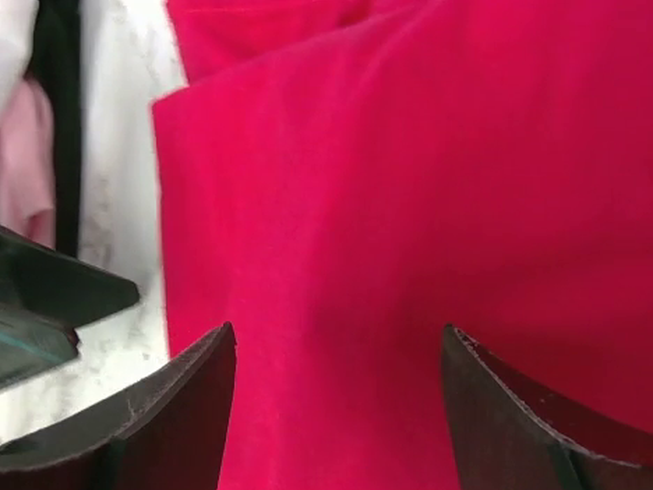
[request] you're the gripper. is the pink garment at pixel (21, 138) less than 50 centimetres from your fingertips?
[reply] Yes.
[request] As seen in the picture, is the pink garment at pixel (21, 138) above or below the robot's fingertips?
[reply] Above.
